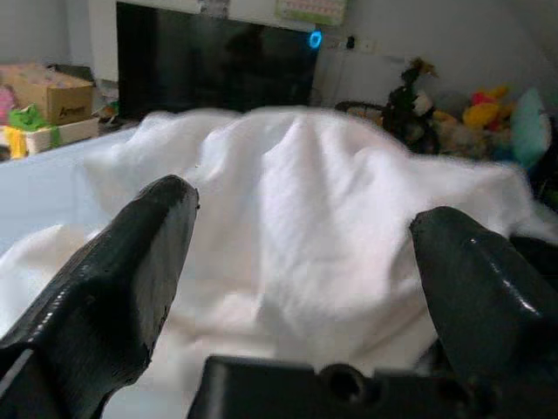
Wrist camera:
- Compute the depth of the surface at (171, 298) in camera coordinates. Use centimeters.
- About 8.6 cm.
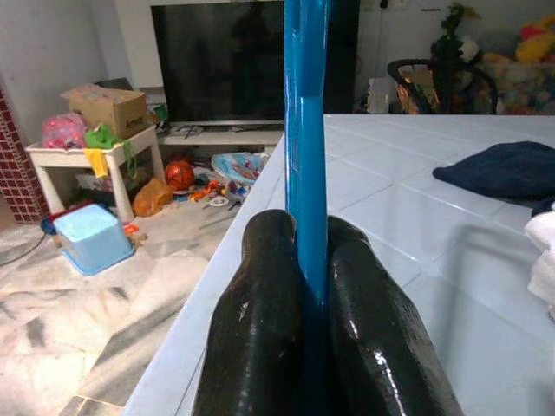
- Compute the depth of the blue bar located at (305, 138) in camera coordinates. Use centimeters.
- About 8.2 cm.
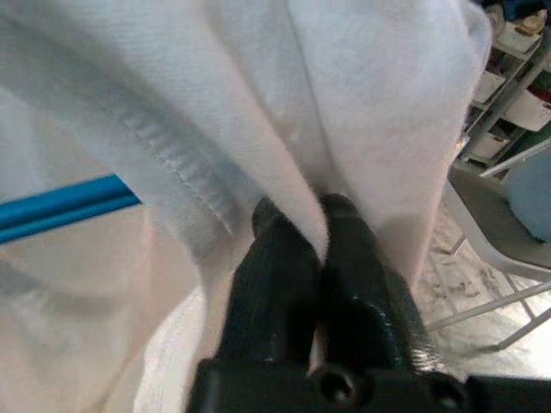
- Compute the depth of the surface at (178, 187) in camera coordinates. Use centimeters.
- About 7.6 cm.
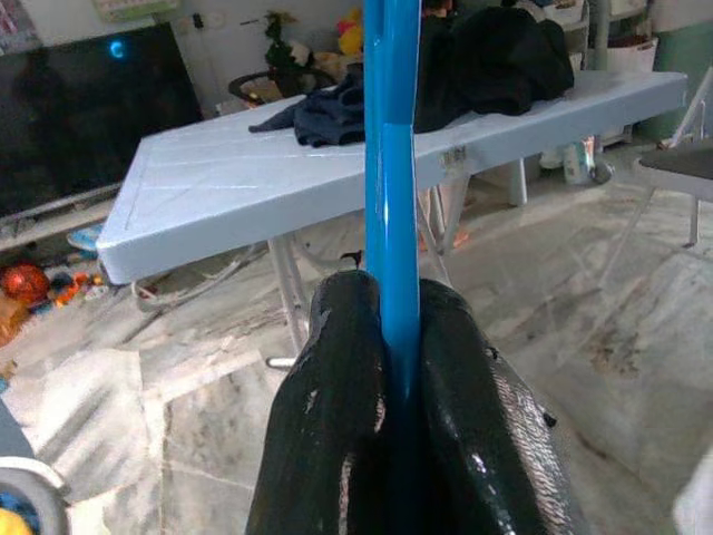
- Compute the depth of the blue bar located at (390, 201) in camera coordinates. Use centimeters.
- About 8.1 cm.
